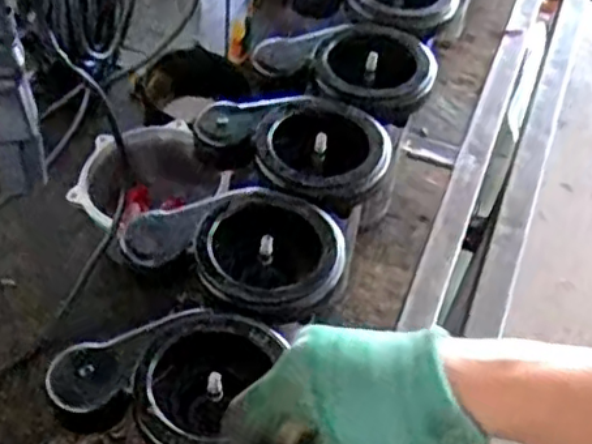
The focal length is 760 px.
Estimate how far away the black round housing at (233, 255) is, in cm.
59.2
